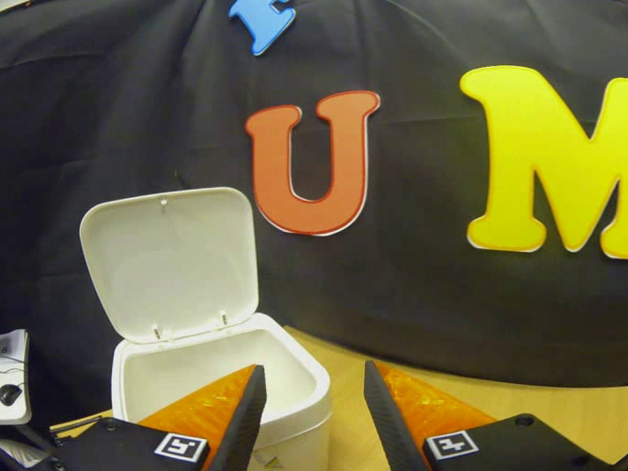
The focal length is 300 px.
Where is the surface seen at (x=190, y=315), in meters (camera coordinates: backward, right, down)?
(-0.337, -0.157, 0.115)

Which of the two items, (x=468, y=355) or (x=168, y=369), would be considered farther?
(x=468, y=355)

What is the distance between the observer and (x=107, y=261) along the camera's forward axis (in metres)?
0.26

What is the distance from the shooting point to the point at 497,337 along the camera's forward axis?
40.5 cm

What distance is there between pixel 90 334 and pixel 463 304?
3.549 ft

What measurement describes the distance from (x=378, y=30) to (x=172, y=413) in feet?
1.93

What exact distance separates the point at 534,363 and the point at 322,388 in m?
0.43

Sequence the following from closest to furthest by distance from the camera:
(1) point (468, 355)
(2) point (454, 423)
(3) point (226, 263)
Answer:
1. (2) point (454, 423)
2. (3) point (226, 263)
3. (1) point (468, 355)

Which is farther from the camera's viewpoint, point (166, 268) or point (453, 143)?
point (453, 143)

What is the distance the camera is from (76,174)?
1.943 feet

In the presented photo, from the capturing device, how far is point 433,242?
435 millimetres

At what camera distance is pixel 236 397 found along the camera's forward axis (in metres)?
0.11

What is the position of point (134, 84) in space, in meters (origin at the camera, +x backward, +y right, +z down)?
(-0.586, -0.489, -0.467)

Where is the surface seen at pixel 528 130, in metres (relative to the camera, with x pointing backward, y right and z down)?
(-0.312, 0.307, -0.172)

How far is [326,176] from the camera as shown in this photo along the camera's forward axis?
524 mm

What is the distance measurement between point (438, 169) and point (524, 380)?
0.50 m

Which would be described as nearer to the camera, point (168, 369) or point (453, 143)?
point (168, 369)

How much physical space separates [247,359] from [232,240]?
20.1 centimetres

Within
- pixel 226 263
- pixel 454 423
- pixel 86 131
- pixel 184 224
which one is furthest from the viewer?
pixel 86 131

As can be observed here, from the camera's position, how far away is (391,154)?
1.432 ft

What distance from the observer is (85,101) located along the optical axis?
0.55 meters

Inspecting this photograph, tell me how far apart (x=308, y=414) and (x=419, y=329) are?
33.9 cm

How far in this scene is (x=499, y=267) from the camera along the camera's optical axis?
0.38 metres
